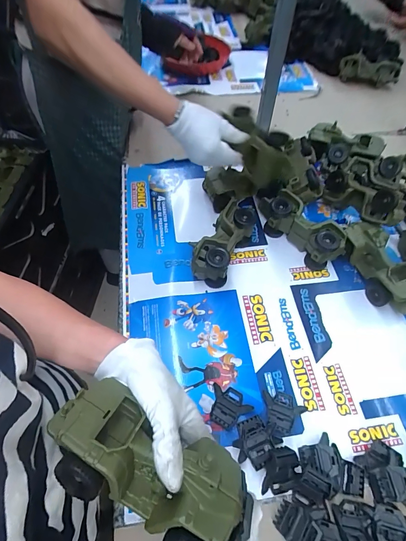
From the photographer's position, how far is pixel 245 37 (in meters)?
1.28

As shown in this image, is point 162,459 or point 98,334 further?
point 98,334

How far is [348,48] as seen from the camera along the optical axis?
1.06 m

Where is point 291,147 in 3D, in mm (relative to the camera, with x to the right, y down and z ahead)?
(208, -287, 721)

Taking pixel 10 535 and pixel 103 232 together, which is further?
pixel 103 232

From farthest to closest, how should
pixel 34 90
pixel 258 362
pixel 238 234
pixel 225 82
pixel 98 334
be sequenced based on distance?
pixel 225 82 > pixel 34 90 > pixel 238 234 > pixel 258 362 > pixel 98 334

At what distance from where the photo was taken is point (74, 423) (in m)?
0.27

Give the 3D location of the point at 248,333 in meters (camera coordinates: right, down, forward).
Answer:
(0.082, 0.112, 0.551)

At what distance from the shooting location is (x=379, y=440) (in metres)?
0.46

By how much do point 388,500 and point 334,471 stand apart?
0.07m

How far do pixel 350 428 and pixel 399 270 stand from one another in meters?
0.28

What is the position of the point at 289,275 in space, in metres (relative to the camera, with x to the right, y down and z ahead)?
(0.174, 0.010, 0.618)

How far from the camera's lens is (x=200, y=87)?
0.99 metres

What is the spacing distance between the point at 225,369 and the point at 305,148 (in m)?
0.54

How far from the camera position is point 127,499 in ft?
0.91

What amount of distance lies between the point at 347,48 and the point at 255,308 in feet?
3.42

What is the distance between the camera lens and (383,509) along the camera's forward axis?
407 millimetres

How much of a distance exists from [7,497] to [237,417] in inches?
12.32

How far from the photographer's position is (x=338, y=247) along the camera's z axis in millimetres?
570

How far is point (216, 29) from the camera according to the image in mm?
1227

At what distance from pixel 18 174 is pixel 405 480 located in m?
1.04

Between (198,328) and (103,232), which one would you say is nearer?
(198,328)

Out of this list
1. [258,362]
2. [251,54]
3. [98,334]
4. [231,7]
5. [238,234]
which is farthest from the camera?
[231,7]
